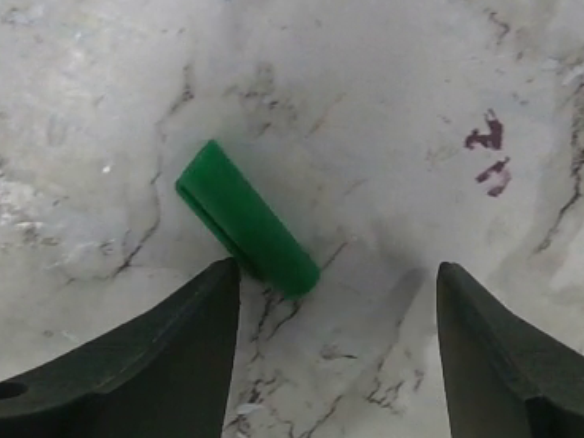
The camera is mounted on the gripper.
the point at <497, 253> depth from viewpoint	15.9cm
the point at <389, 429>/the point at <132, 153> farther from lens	the point at <389, 429>
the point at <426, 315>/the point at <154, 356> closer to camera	the point at <154, 356>
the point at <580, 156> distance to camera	15.0cm
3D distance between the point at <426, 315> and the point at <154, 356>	9.0cm
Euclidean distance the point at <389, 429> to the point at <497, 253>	6.0cm
